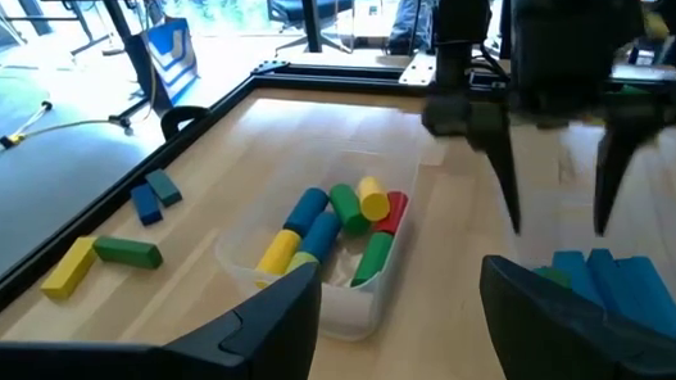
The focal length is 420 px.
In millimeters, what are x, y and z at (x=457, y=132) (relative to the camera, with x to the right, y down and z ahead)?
(84, -40, 293)

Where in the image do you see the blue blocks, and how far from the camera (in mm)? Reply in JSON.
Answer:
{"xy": [629, 293], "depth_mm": 318}

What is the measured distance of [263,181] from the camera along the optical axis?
55.9 centimetres

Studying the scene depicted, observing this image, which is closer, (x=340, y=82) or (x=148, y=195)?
(x=148, y=195)

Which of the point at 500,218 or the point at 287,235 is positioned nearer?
the point at 287,235

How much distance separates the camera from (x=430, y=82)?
69.5cm

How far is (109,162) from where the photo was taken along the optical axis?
2467 mm

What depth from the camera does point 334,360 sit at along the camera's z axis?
1.119 ft

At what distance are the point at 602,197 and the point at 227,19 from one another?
145.85 inches

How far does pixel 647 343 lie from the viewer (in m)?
0.059

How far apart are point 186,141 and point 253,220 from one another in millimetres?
240

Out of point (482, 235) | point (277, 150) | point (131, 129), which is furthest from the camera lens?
point (131, 129)

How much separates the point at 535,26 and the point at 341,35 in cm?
305.6

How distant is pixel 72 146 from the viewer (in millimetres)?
2658

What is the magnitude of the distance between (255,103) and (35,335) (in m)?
0.484

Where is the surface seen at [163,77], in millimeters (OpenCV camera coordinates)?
(-1202, -772, 2917)

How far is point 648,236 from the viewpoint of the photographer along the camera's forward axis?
40.6 cm

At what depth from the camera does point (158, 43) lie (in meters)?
2.845
